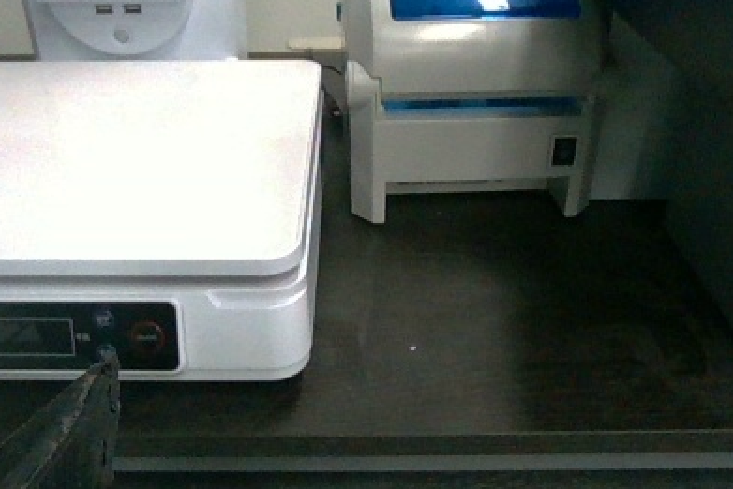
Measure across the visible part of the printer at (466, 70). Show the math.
Actual size ~ 17.0 cm
Edges: (344, 75), (602, 65)
Size in the image = sqrt((602 - 344)**2 + (75 - 65)**2) = 258 px
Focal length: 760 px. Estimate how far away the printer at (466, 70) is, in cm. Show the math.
Depth = focal length * actual size / size in the image = 760 * 17.0 / 258 = 50.1 cm
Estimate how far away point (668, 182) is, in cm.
55.4
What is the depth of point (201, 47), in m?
0.676
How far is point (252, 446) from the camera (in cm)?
38.3
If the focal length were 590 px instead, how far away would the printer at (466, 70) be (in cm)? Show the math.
Depth = focal length * actual size / size in the image = 590 * 17.0 / 258 = 38.9 cm
